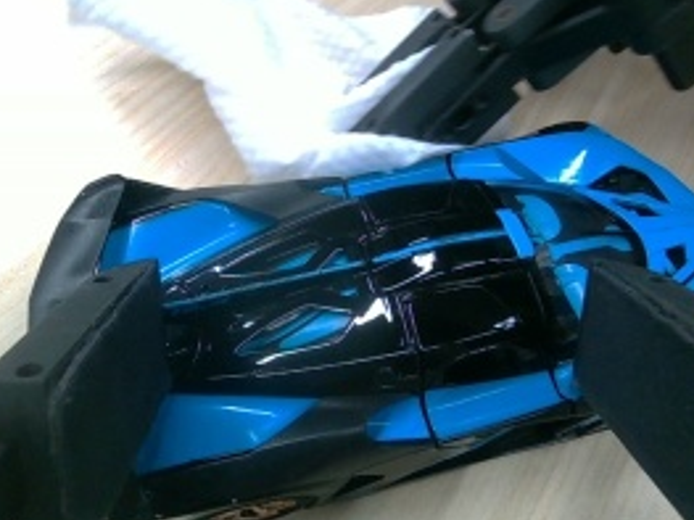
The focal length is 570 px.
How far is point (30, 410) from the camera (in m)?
0.060
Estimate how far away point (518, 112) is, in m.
0.174
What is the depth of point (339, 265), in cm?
10.6
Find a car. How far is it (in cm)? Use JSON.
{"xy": [373, 294], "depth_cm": 10.3}
